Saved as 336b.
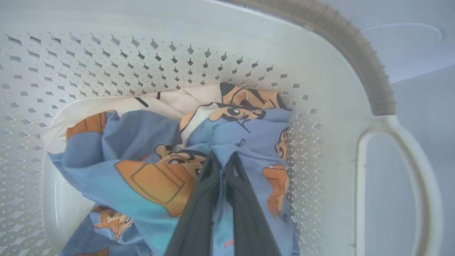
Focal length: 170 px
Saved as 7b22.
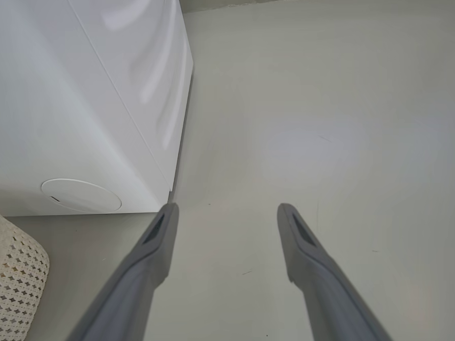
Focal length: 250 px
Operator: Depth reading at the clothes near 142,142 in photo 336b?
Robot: 11.1 centimetres
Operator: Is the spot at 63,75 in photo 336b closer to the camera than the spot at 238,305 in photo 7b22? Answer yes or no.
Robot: yes
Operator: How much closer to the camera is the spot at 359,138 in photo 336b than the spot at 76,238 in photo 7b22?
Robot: 29.7 centimetres
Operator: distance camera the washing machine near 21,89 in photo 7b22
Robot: 19.1 centimetres
